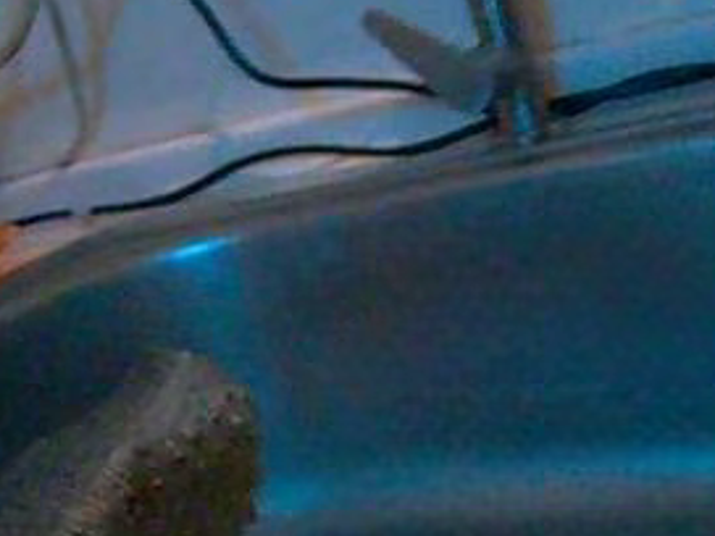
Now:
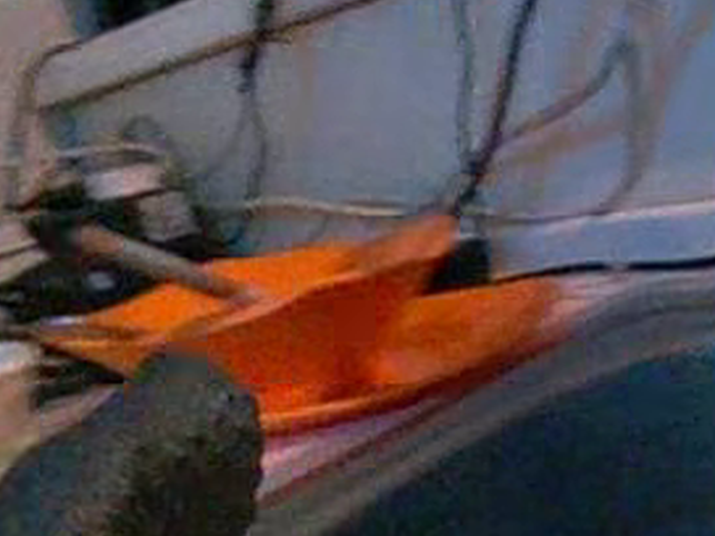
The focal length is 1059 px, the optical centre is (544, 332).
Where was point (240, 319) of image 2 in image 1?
out of view
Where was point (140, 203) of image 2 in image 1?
out of view
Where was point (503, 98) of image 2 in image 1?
out of view
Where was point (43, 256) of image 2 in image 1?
out of view
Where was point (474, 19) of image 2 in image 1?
out of view
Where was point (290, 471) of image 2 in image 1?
out of view
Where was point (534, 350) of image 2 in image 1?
out of view
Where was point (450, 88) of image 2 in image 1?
out of view
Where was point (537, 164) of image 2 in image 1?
out of view
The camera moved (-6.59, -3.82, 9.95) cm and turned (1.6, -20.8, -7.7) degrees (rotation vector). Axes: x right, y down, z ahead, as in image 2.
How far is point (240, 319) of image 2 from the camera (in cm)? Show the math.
Match in image 1: out of view, so can't triangulate
Estimated depth ≈ 42.8 cm
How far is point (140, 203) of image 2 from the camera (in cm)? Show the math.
Match in image 1: out of view, so can't triangulate
Estimated depth ≈ 78.9 cm
